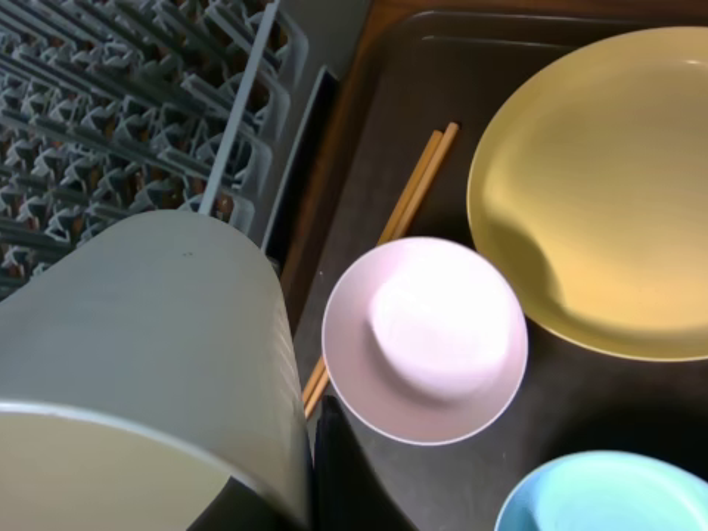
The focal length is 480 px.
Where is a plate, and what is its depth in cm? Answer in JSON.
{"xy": [623, 182], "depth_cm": 28.0}
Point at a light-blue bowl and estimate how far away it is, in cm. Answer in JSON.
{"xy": [604, 491], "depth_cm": 26.4}
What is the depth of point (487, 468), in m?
0.295
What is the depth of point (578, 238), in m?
0.287
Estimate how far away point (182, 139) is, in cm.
42.5
